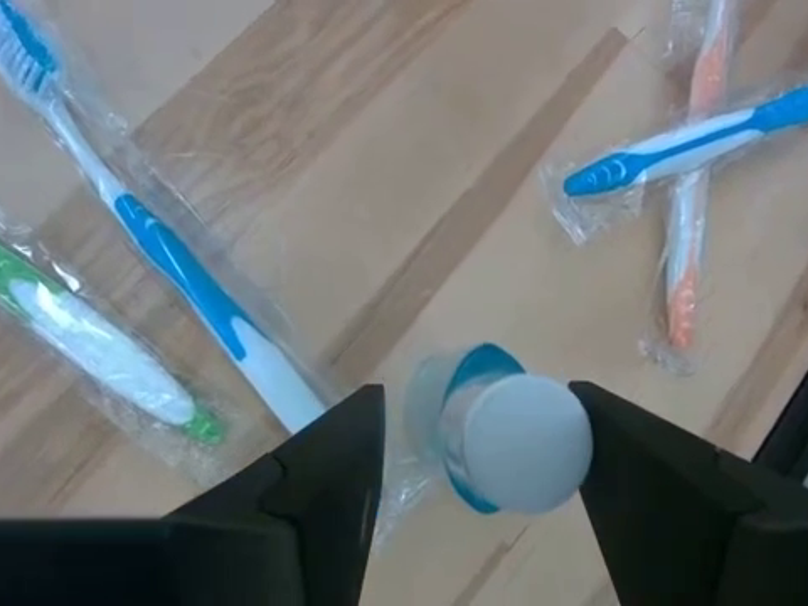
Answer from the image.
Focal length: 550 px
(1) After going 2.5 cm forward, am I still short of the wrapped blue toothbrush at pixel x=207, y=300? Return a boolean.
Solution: true
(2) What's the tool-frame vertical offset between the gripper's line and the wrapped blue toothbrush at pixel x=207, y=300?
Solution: 0.3 cm up
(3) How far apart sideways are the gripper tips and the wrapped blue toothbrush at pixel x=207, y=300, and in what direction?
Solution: 7.6 cm left
